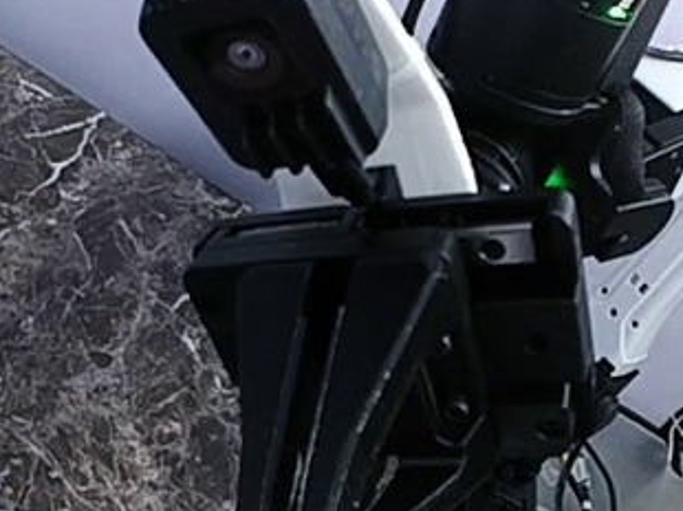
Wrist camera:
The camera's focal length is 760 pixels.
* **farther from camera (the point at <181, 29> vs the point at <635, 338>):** The point at <635, 338>.
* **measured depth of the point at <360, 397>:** 14.6cm.
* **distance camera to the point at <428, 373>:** 17.3cm.
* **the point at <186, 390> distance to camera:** 51.4cm.
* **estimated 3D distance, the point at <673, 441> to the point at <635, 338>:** 40.0cm.
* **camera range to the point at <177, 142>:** 80.4cm.
